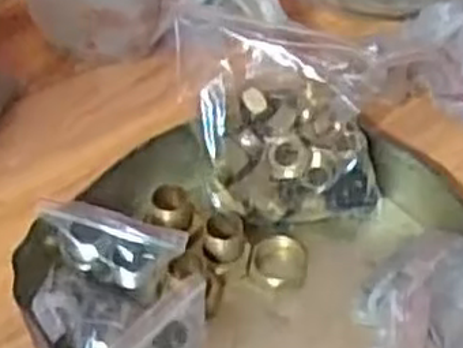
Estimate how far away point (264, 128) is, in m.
0.543
